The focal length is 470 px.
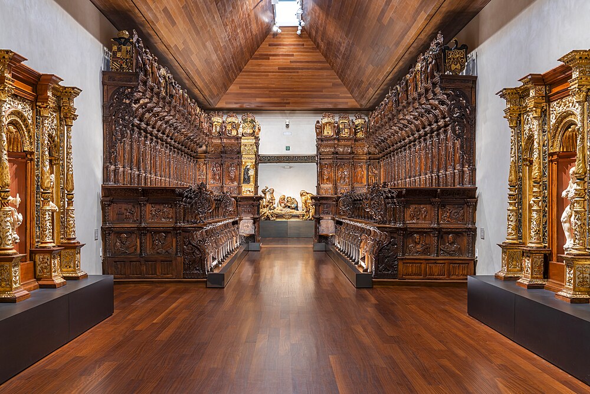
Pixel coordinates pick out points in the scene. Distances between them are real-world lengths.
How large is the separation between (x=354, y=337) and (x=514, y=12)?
5.45 metres

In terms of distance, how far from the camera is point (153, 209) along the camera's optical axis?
25.7ft

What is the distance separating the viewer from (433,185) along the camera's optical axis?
31.3ft

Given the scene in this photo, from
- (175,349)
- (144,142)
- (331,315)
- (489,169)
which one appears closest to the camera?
(175,349)

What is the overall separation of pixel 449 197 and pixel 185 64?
735 centimetres

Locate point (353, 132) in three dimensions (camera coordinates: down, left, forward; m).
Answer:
(-2.14, -1.94, 15.47)

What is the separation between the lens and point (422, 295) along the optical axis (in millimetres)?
6875

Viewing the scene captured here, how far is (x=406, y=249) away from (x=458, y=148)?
2161 mm

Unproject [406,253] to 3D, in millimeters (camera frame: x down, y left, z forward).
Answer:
(922, -1810, 7637)

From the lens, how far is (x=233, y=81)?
54.6 feet

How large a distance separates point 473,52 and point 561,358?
20.7ft

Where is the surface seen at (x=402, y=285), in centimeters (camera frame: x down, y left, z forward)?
(142, -172, 753)

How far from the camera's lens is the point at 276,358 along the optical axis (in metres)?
3.97

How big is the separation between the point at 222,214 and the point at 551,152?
7.59 metres

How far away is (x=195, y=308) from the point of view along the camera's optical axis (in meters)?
5.91

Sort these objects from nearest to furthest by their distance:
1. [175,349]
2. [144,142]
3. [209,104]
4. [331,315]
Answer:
[175,349] → [331,315] → [144,142] → [209,104]

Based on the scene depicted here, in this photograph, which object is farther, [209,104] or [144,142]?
[209,104]

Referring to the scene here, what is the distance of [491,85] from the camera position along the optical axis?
25.0 feet

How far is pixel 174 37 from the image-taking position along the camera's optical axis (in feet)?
33.4

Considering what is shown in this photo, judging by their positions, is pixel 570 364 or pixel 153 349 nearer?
pixel 570 364

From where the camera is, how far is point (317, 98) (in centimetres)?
1711

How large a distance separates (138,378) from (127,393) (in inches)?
11.4

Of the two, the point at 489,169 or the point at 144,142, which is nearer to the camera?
the point at 489,169
